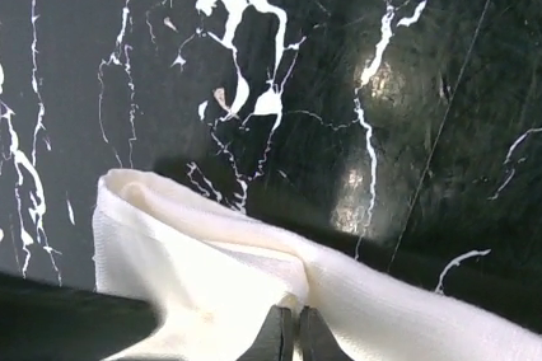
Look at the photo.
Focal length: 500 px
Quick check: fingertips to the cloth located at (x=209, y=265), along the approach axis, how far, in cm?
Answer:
1.3 cm from the fingertips.
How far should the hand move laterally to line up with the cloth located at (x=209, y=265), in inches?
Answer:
Roughly 1.0 in to the left for the cloth located at (x=209, y=265).
